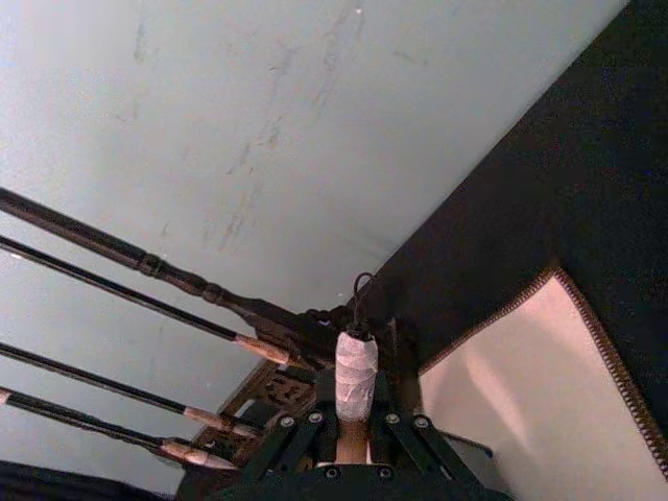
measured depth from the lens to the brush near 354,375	13.2 cm
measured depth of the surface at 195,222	42.9 cm
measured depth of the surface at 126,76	33.2 cm
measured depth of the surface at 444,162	36.9 cm
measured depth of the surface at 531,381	21.7 cm
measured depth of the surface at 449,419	25.9 cm
